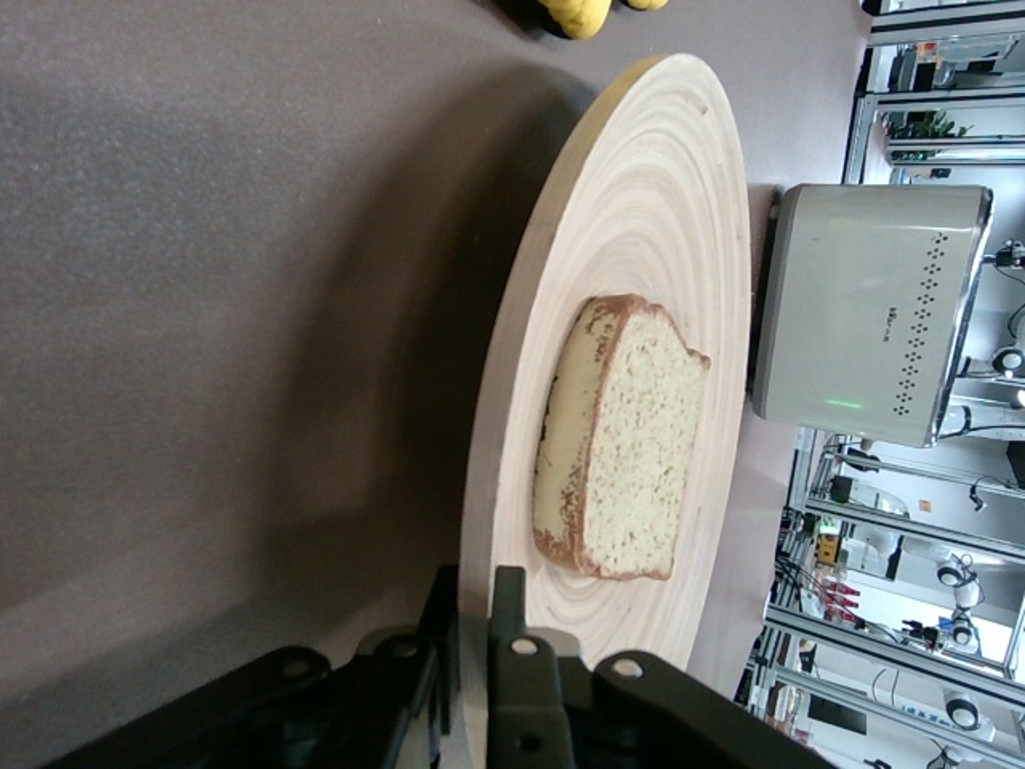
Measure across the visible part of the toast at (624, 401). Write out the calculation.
Real size ≈ 9.9 cm
Edge pixels: (591, 577), (644, 299)
Size in the image = √((644 - 591)² + (577 - 299)²) = 283 px
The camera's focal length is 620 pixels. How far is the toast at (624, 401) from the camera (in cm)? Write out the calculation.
Distance from the camera = focal length × real size / size in the image = 620 × 9.9 / 283 = 21.7 cm
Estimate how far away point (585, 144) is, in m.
0.16
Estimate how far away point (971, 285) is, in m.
0.54
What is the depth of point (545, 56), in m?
0.21
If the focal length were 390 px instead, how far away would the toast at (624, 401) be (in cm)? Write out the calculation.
Distance from the camera = focal length × real size / size in the image = 390 × 9.9 / 283 = 13.6 cm
